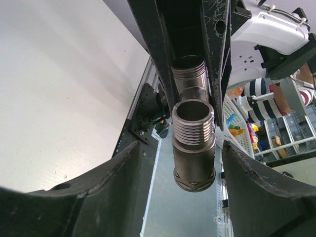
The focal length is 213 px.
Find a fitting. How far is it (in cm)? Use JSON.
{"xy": [193, 143], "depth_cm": 10.4}
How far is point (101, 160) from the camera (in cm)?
43.4
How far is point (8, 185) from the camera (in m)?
0.292
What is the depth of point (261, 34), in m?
0.337
